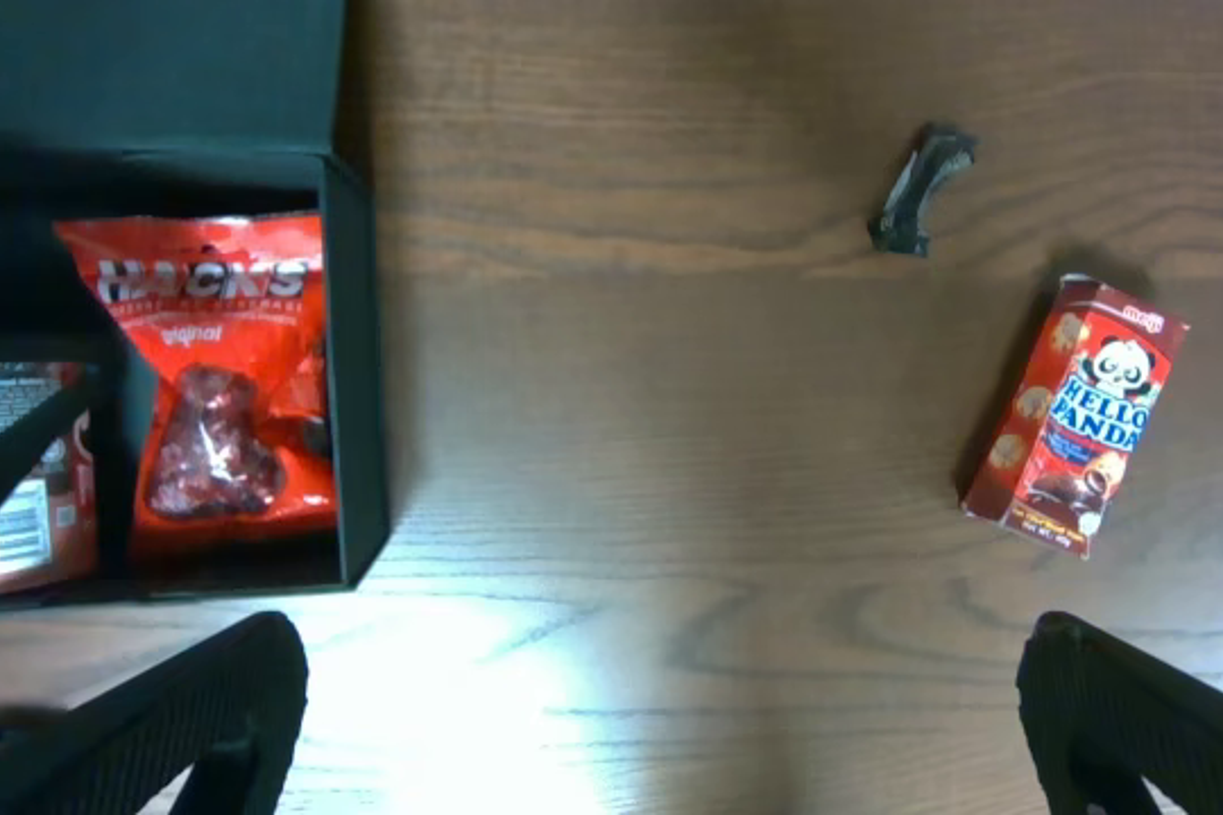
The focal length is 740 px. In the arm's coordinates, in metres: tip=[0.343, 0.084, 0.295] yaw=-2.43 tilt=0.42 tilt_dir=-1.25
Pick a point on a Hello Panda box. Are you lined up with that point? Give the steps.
Hello Panda box: at (1070, 429)
Spot straight below the gripper: (564, 446)
Gap right in the picture ≈ 0.272 m
Gap up in the picture ≈ 0.011 m
Picture right, in the arm's axes = (cos(yaw), sin(yaw)) = (cos(-2.43), sin(-2.43)) = (-0.757, -0.653)
Picture up, in the arm's axes = (-sin(yaw), cos(yaw)) = (0.653, -0.757)
Move = gap right × picture right + gap up × picture up = 0.272 × (-0.757, -0.653) + 0.011 × (0.653, -0.757) = (-0.199, -0.186) m
Goal = tip + move = (0.343, 0.084) + (-0.199, -0.186) = (0.144, -0.102) m
Distance to move = √((-0.199)² + (-0.186)²) = 0.272 m
Lined up (within 0.02 m)? 0.272 ≥ 0.02, so no
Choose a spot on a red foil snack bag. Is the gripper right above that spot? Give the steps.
Red foil snack bag: at (204, 284)
Spot straight below the gripper: (564, 446)
Gap right in the picture ≈ -0.159 m
Gap up in the picture ≈ 0.078 m
Picture right, in the arm's axes = (cos(yaw), sin(yaw)) = (cos(-2.43), sin(-2.43)) = (-0.757, -0.653)
Picture up, in the arm's axes = (-sin(yaw), cos(yaw)) = (0.653, -0.757)
Move = gap right × picture right + gap up × picture up = -0.159 × (-0.757, -0.653) + 0.078 × (0.653, -0.757) = (0.171, 0.045) m
Goal = tip + move = (0.343, 0.084) + (0.171, 0.045) = (0.514, 0.129) m
Distance to move = √(0.171² + 0.045²) = 0.177 m
Lined up (within 0.02 m)? 0.177 ≥ 0.02, so no
